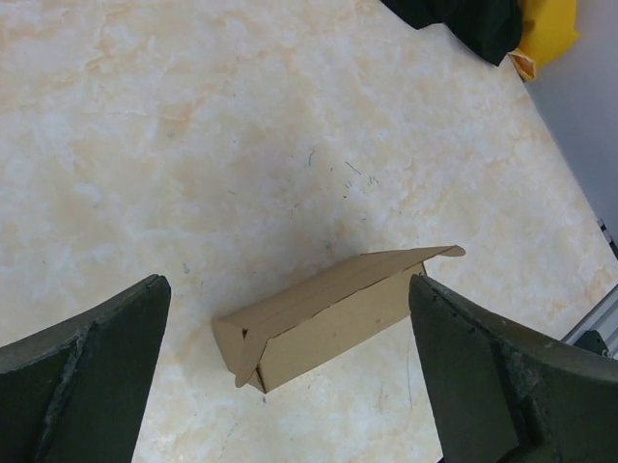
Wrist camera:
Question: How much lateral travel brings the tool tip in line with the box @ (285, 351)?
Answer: left by 0.002 m

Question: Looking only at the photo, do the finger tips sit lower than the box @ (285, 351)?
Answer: no

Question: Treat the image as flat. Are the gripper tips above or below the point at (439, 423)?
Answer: above

